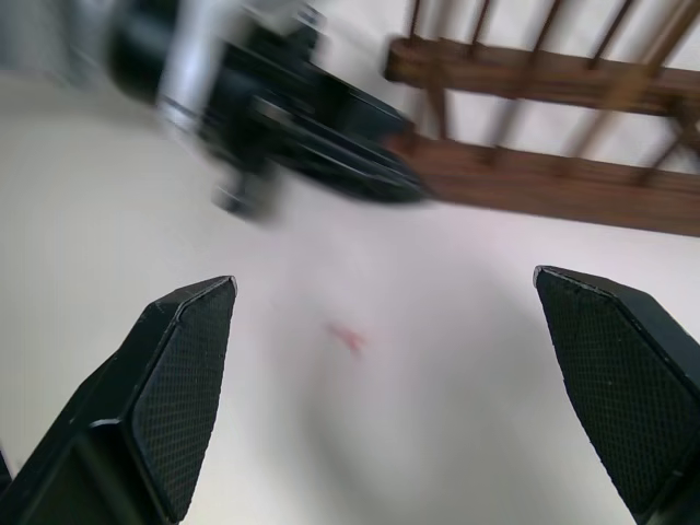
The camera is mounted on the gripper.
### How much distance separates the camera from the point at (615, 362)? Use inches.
2.9 inches

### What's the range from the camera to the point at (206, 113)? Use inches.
6.2 inches

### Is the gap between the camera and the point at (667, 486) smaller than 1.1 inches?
no

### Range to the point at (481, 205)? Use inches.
8.0 inches

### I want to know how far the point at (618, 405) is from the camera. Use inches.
2.8 inches

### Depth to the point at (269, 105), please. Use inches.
6.4 inches

